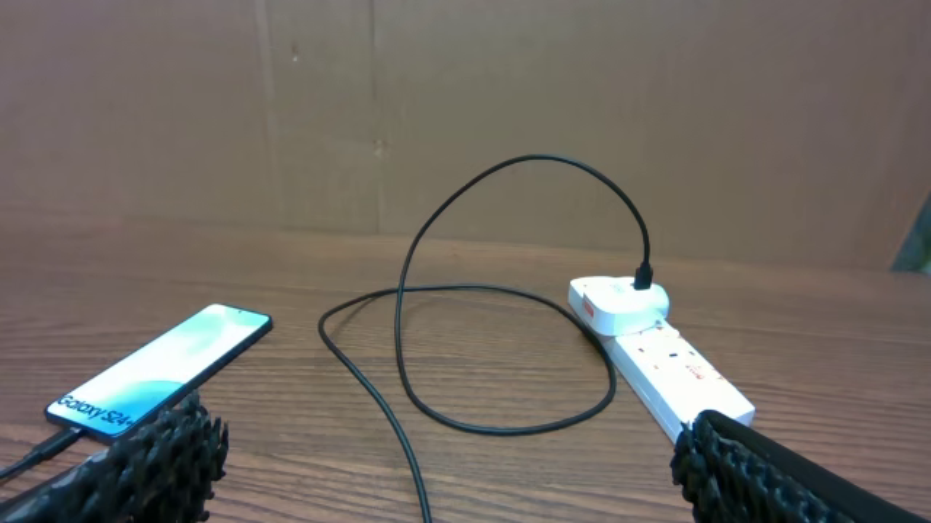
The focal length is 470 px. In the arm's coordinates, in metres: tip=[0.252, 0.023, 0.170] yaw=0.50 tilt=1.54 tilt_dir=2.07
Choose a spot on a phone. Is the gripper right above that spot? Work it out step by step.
Phone: pixel (114, 404)
Where the gripper would land: below the picture
Gap right in the picture ≈ -0.246 m
Gap up in the picture ≈ 0.181 m
Picture right, in the arm's axes = (cos(yaw), sin(yaw)) = (cos(0.50), sin(0.50)) = (0.878, 0.479)
Picture up, in the arm's axes = (-sin(yaw), cos(yaw)) = (-0.479, 0.878)
Move = gap right × picture right + gap up × picture up = -0.246 × (0.878, 0.479) + 0.181 × (-0.479, 0.878) = (-0.303, 0.041) m
Target = tip + move = (0.252, 0.023) + (-0.303, 0.041) = (-0.051, 0.064) m
Length of the move = √((-0.303)² + 0.041²) = 0.306 m
Lined up (within 0.02 m)? 0.306 ≥ 0.02, so no
